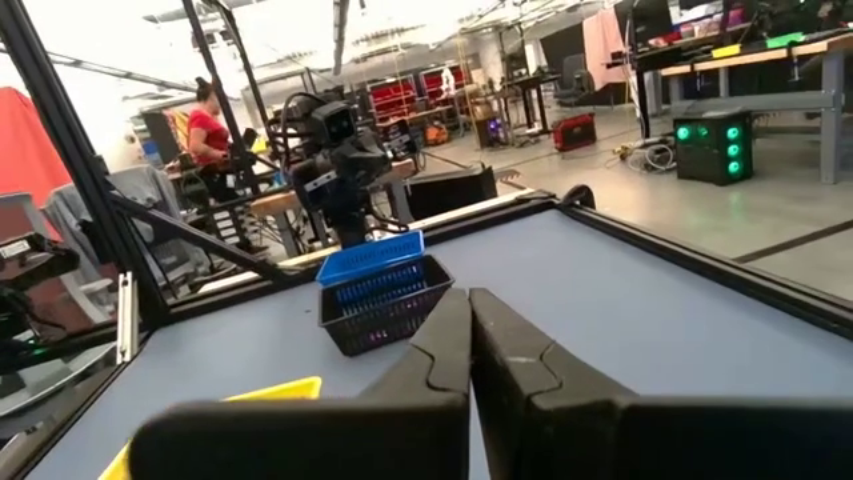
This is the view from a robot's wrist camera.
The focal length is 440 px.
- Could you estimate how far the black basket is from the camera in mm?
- approx. 460 mm
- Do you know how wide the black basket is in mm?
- approx. 143 mm
